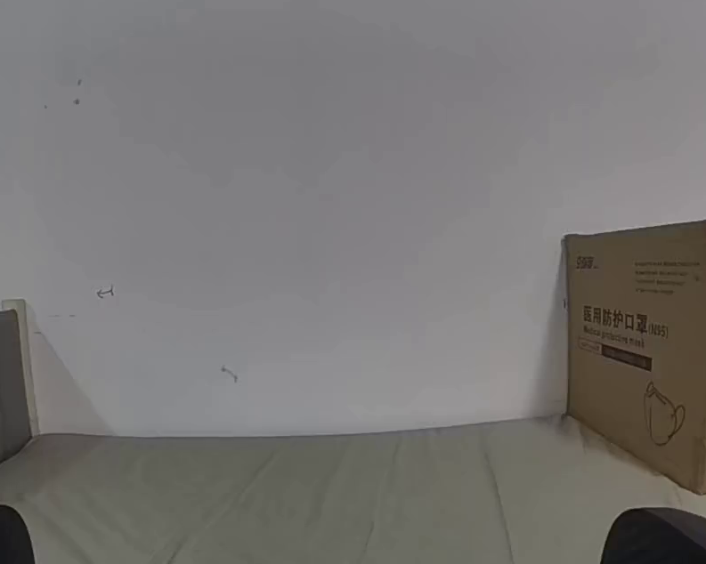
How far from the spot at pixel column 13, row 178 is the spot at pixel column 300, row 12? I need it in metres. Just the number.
0.96
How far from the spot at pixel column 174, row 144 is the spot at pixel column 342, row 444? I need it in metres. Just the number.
0.89
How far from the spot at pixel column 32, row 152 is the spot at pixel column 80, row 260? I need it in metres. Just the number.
0.36
